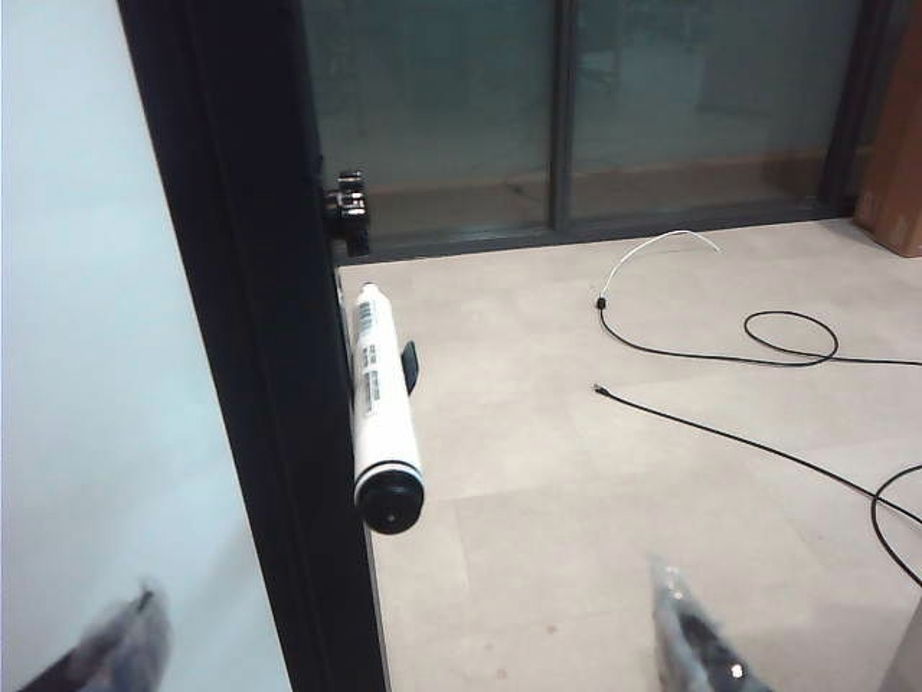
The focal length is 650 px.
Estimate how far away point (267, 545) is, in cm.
21.6
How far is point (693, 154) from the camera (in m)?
2.301
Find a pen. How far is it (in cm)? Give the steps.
Location: (378, 397)
Endpoints: (355, 410), (411, 409)
Size in pixels = sqrt((411 - 355)^2 + (410 - 409)^2) = 56 px
Physical size: about 1.5 cm
Distance = focal length * physical size / size in pixels = 650 * 1.5 / 56 = 17.4 cm
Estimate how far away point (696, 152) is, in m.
2.297
